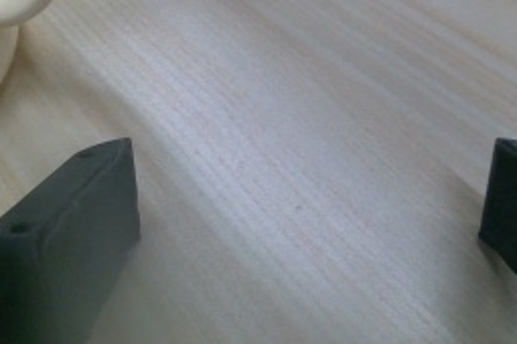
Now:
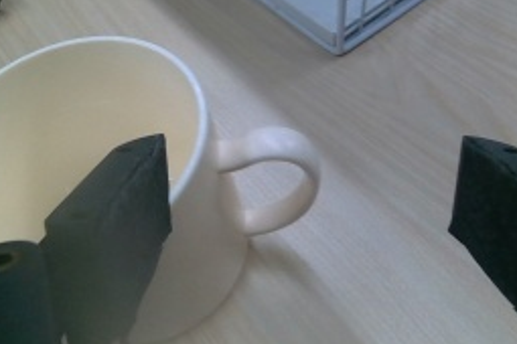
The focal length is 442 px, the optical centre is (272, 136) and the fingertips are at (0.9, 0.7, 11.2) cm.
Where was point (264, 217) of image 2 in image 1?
[21, 0]
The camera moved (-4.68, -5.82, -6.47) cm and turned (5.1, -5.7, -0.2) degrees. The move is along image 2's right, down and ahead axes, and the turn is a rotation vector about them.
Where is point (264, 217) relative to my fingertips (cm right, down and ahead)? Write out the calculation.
In image 1: (21, 0)
Lens distortion: small
Without the rotation = (21, 0) rotated by (-5.1, 5.7, 0.2) degrees = (81, 47)
Parallax in x = 81 - 264 = -183 px
Pixels from centre = 81 - 272 = -191 px
Depth = (focal length * move right - pixels from centre * move ahead) / parallax = (442 * (-4.68) - (-191) * (-6.47)) / (-183) = (-2068.56 - 1235.77) / (-183) = -3304.33 / (-183) = 18.1 cm
Right of the camera = (x - centre x) * depth / focal length = (264 - 272) * 18.1 / 442 = -0.3 cm
Down from the camera = (y - centre y) * depth / focal length = (217 - 136) * 18.1 / 442 = 3.3 cm
From the fingertips = (right, down, depth) - fingertips = (-0.3, 3.3, 18.1) - (0.9, 0.7, 11.2) = (-1.2, 2.6, 6.9) cm
If I closed now, would that point be between the fingertips? no
